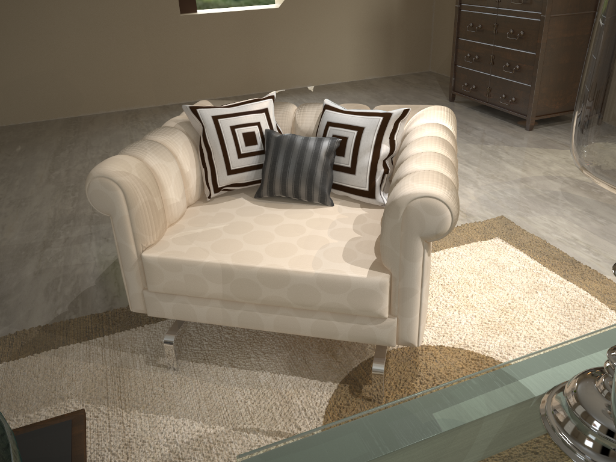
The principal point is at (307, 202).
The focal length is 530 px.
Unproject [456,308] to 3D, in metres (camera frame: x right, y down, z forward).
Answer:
(0.43, 0.31, 1.55)

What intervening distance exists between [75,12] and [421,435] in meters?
6.54

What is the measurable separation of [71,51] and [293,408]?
3.13m

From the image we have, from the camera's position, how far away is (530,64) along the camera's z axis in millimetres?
2931

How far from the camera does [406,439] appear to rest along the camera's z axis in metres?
7.19

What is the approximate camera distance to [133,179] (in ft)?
3.97

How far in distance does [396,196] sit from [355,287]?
221mm

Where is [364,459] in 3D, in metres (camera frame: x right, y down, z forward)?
(0.75, 3.39, 7.03)

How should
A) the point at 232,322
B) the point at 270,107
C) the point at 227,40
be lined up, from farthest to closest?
the point at 227,40 → the point at 270,107 → the point at 232,322

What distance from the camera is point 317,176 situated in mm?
1394

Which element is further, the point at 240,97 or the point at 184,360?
the point at 240,97

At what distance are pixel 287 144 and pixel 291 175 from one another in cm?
9

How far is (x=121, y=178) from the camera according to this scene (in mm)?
1200

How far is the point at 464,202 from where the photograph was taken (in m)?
2.22

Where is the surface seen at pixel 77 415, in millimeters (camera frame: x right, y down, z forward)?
(-454, 419, 1049)

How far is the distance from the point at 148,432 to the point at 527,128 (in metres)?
2.62

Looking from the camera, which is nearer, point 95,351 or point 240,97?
point 95,351

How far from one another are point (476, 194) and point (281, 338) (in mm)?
1229

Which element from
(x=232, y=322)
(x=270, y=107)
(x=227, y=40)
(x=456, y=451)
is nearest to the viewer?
(x=232, y=322)

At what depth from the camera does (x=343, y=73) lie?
431 cm

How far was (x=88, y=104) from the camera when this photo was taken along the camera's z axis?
369 cm

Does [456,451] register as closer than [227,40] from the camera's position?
No

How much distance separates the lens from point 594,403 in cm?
75
